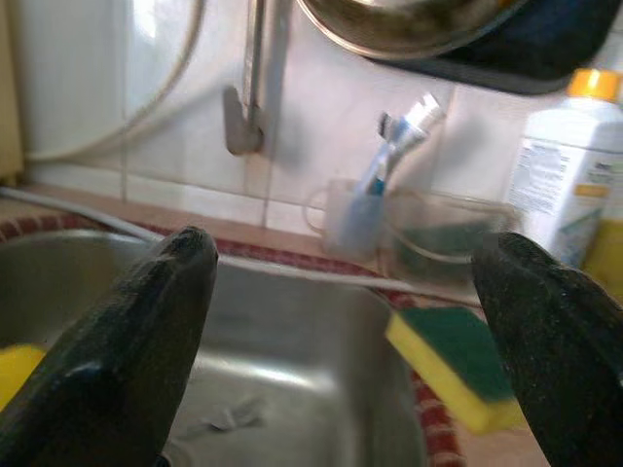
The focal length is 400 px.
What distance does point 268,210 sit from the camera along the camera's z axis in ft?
1.62

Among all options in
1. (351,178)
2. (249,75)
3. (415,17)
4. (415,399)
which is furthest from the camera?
(351,178)

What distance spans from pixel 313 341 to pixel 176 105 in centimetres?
31.9

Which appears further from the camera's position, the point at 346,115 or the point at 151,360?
the point at 346,115

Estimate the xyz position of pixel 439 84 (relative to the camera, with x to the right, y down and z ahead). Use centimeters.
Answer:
(14.3, -15.8, 42.9)

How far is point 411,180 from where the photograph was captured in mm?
464

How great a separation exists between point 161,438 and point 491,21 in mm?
403

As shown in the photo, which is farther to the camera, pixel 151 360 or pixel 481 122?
pixel 481 122

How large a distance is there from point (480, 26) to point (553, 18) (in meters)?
0.07

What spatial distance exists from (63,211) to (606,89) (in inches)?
22.01

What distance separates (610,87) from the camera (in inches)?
13.62

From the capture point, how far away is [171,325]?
0.235 ft

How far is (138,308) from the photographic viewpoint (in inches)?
2.52

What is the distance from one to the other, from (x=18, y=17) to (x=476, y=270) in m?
0.58

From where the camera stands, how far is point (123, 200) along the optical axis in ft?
1.65

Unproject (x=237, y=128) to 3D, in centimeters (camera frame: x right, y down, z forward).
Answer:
(-7.4, -10.0, 39.6)

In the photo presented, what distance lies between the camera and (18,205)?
434 mm

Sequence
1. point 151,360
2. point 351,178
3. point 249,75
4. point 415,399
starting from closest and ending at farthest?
point 151,360, point 415,399, point 249,75, point 351,178

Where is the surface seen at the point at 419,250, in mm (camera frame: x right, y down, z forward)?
(101, 21, 363)

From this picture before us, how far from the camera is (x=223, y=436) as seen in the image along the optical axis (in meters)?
0.39

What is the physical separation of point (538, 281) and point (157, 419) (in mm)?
75

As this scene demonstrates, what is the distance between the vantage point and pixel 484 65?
387mm

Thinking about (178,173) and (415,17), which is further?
(178,173)
